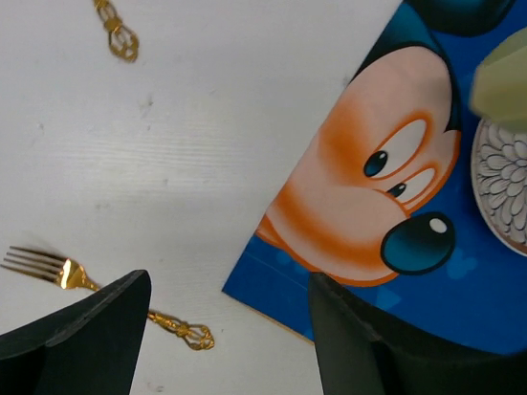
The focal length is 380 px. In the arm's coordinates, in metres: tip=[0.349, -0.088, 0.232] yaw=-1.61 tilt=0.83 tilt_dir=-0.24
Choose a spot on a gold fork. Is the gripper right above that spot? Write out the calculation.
Gold fork: at (58, 270)
Spot straight below the gripper: (191, 237)
Error right in the image ≈ -0.121 m
Error up in the image ≈ -0.028 m
Image right, in the arm's axes = (cos(yaw), sin(yaw)) = (cos(-1.61), sin(-1.61)) = (-0.039, -0.999)
Image up, in the arm's axes = (-sin(yaw), cos(yaw)) = (0.999, -0.039)
Move = error right × image right + error up × image up = -0.121 × (-0.039, -0.999) + (-0.028) × (0.999, -0.039) = (-0.023, 0.122) m
Target = tip + move = (0.349, -0.088) + (-0.023, 0.122) = (0.326, 0.034) m
Length of the move = √((-0.023)² + 0.122²) = 0.124 m
Lined up (within 0.02 m)? 0.124 ≥ 0.02, so no
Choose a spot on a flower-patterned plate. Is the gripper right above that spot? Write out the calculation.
Flower-patterned plate: at (511, 163)
Spot straight below the gripper: (191, 237)
Error right in the image ≈ 0.337 m
Error up in the image ≈ 0.078 m
Image right, in the arm's axes = (cos(yaw), sin(yaw)) = (cos(-1.61), sin(-1.61)) = (-0.039, -0.999)
Image up, in the arm's axes = (-sin(yaw), cos(yaw)) = (0.999, -0.039)
Move = error right × image right + error up × image up = 0.337 × (-0.039, -0.999) + 0.078 × (0.999, -0.039) = (0.065, -0.340) m
Target = tip + move = (0.349, -0.088) + (0.065, -0.340) = (0.414, -0.428) m
Length of the move = √(0.065² + (-0.340)²) = 0.346 m
Lined up (within 0.02 m)? 0.346 ≥ 0.02, so no
